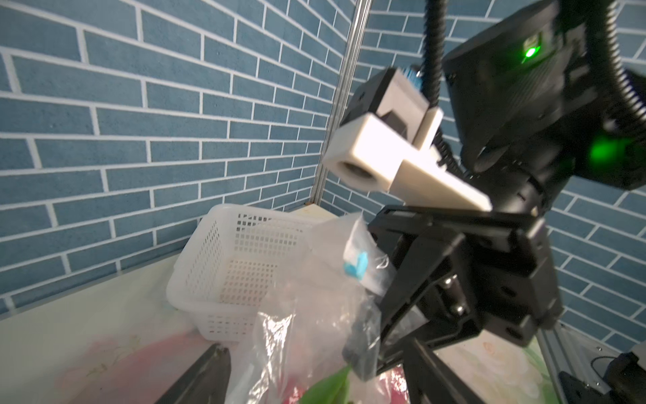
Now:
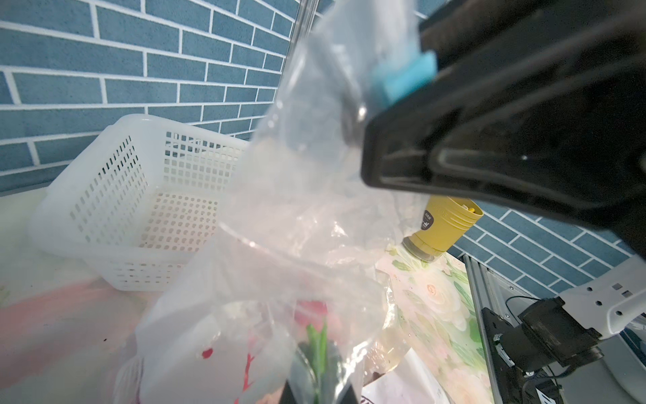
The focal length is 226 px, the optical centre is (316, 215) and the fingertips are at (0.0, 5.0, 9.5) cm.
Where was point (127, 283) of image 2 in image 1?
[213, 333]
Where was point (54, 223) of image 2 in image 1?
[177, 288]
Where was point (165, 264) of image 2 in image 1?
[242, 316]
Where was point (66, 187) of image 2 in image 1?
[183, 263]
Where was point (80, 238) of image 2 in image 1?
[189, 298]
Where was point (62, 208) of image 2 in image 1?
[181, 278]
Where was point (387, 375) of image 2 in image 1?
out of view
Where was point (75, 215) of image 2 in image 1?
[187, 282]
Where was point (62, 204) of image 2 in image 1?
[182, 275]
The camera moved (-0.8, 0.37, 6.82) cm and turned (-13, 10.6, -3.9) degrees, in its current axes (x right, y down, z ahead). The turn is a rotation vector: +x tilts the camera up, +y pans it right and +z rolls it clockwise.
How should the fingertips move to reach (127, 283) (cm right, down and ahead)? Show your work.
In image 1: (213, 333)
Lens distortion: small
Corrected for the turn = (213, 333) rotated by (13, -10.6, 3.9) degrees = (163, 274)
Disparity in x = 163 - 127 = 36 px
Pixels from centre = 163 - 316 = -153 px
Depth = (focal length * move right - pixels from centre * move ahead) / disparity = (226 * (-0.8) - (-153) * 6.82) / 36 = (-180.8 - (-1043.46)) / 36 = 862.66 / 36 = 24.0 cm
Right of the camera ≈ -20.1 cm
Down from the camera ≈ 6.6 cm
From the fingertips = (right, down, depth) - fingertips = (-20.1, 6.6, 24.0) - (0.0, 5.0, 9.5) = (-20.1, 1.6, 14.5) cm
If I closed now, would that point be between the fingertips? no
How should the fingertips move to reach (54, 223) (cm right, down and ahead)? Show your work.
In image 1: (177, 288)
Lens distortion: small
Corrected for the turn = (177, 288) rotated by (13, -10.6, 3.9) degrees = (116, 229)
Disparity in x = 116 - 54 = 62 px
Pixels from centre = 116 - 316 = -200 px
Depth = (focal length * move right - pixels from centre * move ahead) / disparity = (226 * (-0.8) - (-200) * 6.82) / 62 = (-180.8 - (-1364)) / 62 = 1183.2 / 62 = 19.1 cm
Right of the camera ≈ -22.2 cm
Down from the camera ≈ 0.5 cm
From the fingertips = (right, down, depth) - fingertips = (-22.2, 0.5, 19.1) - (0.0, 5.0, 9.5) = (-22.2, -4.5, 9.6) cm
If I closed now, would that point be between the fingertips? no
